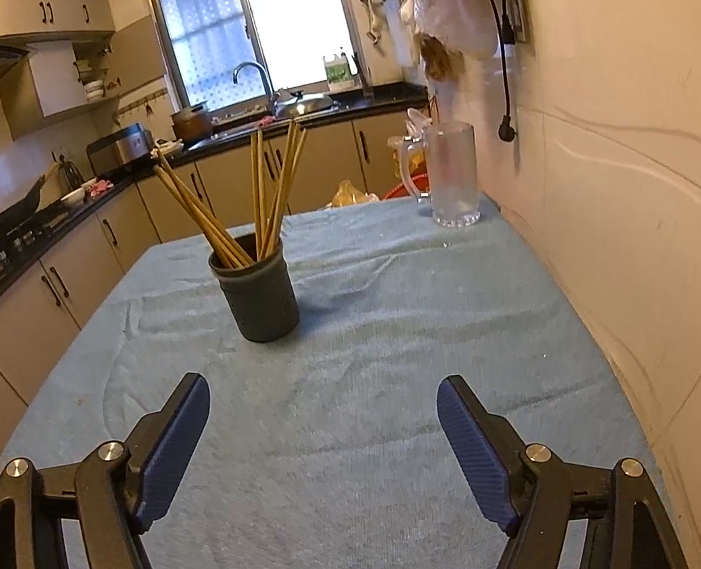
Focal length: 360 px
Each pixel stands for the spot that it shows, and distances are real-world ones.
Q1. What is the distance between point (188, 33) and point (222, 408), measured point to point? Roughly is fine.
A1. About 233 centimeters

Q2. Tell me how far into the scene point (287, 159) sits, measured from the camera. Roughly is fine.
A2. About 35 centimeters

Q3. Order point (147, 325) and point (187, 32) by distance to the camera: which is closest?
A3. Point (147, 325)

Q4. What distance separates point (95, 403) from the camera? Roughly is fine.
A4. About 34 centimeters

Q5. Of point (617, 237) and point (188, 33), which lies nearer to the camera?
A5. Point (617, 237)

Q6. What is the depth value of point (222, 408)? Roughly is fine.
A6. About 32 centimeters

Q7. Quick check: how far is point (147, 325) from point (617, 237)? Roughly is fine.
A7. About 68 centimeters

